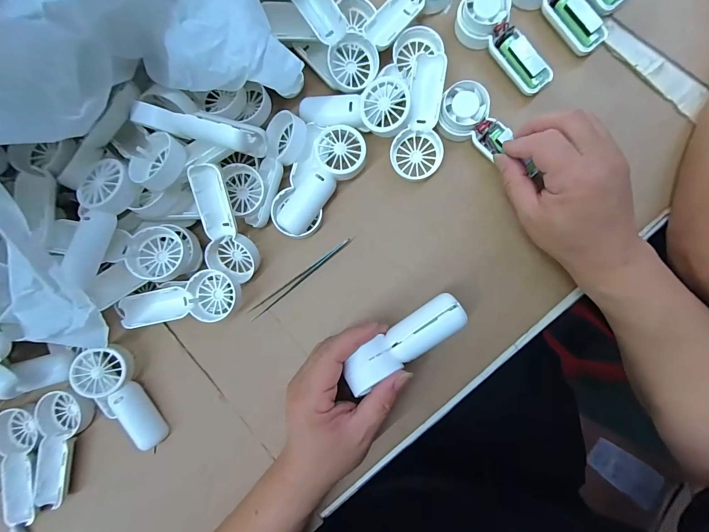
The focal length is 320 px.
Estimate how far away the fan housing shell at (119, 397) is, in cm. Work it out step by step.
Opposite edges: (78, 353), (168, 435)
True size ≈ 12.0 cm
Size in pixels = sqrt((168 - 78)^2 + (435 - 353)^2) = 122 px
Distance = focal length * true size / size in pixels = 320 * 12.0 / 122 = 31.5 cm
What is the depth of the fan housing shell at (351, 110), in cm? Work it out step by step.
Opposite edges: (299, 106), (410, 106)
True size ≈ 10.5 cm
Size in pixels = 410 - 299 = 111 px
Distance = focal length * true size / size in pixels = 320 * 10.5 / 111 = 30.3 cm
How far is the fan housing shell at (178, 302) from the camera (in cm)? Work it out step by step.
Opposite edges: (122, 326), (239, 285)
True size ≈ 11.9 cm
Size in pixels = sqrt((239 - 122)^2 + (326 - 285)^2) = 124 px
Distance = focal length * true size / size in pixels = 320 * 11.9 / 124 = 30.7 cm
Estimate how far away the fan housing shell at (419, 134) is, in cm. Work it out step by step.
Opposite edges: (420, 54), (416, 181)
True size ≈ 11.9 cm
Size in pixels = sqrt((420 - 416)^2 + (181 - 54)^2) = 127 px
Distance = focal length * true size / size in pixels = 320 * 11.9 / 127 = 30.0 cm
